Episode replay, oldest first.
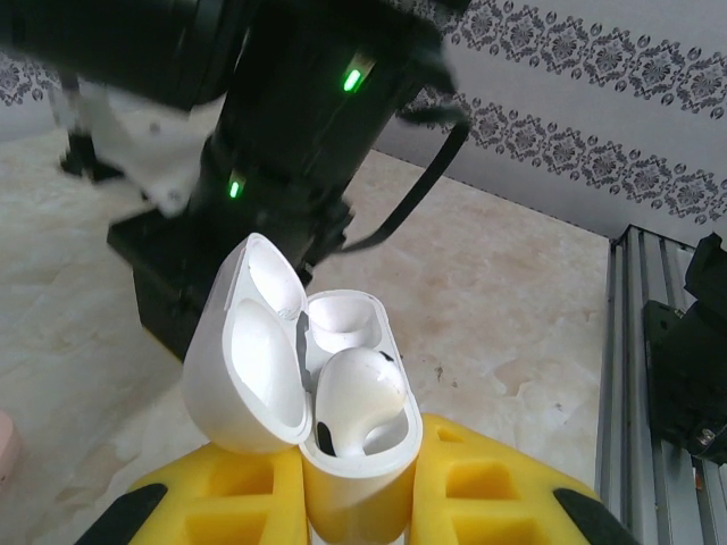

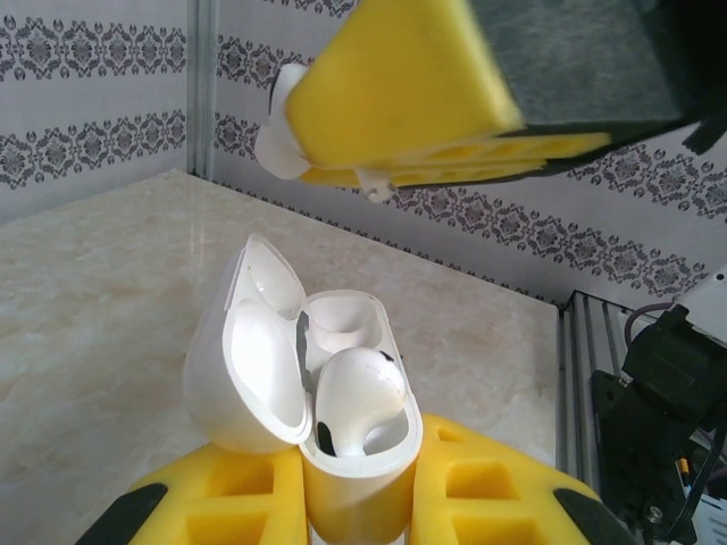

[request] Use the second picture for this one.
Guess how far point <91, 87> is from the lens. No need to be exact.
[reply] Looks like 64 cm.
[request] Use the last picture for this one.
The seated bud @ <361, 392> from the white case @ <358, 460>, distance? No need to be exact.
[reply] 1 cm or so.
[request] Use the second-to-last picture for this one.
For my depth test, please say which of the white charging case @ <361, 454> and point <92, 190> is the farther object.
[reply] The more distant is point <92, 190>.
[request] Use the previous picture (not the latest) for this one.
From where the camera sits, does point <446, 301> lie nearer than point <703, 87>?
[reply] yes
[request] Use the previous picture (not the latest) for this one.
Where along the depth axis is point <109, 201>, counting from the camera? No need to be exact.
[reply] Maybe 48 cm.
